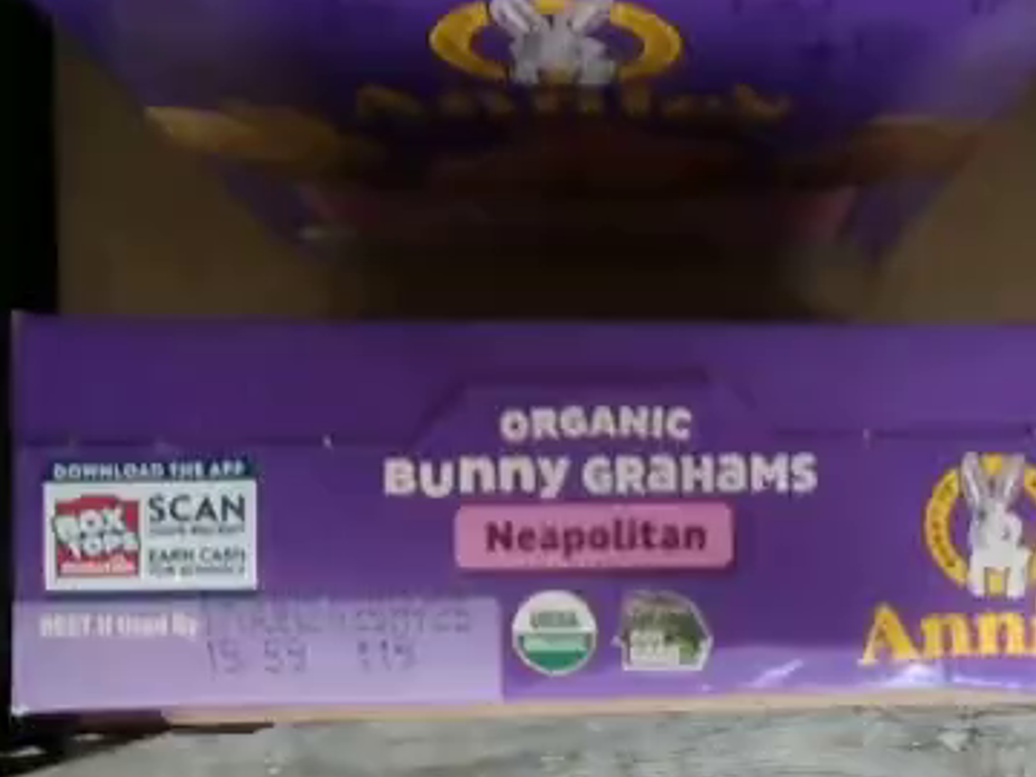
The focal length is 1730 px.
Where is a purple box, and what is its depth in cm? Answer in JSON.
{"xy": [274, 516], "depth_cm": 19.9}
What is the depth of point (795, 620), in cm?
19.6
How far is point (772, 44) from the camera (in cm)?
23.6
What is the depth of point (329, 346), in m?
0.201
